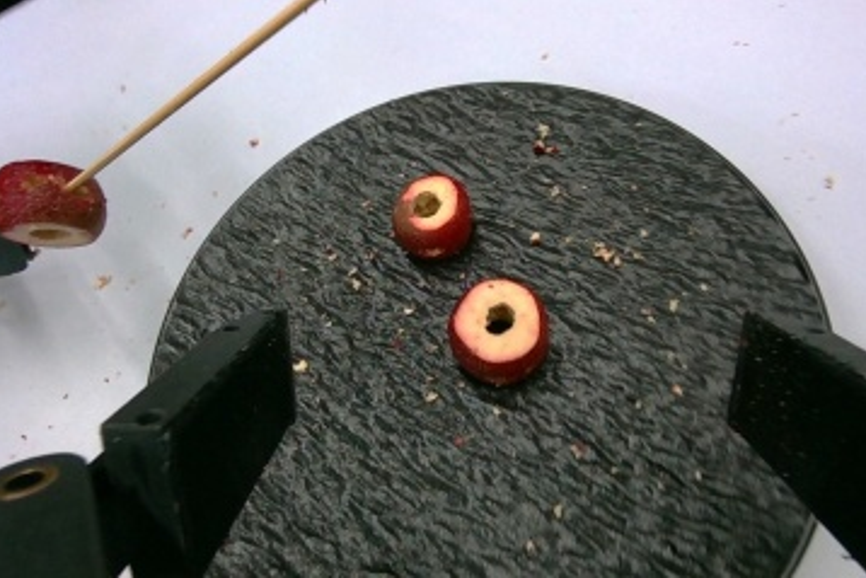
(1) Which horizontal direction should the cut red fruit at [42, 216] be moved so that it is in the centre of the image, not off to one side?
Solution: right
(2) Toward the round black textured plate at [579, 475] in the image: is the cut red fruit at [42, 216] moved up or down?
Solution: down
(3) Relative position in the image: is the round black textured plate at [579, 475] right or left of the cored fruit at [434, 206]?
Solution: right
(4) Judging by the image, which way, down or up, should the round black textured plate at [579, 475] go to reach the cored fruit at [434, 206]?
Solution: up
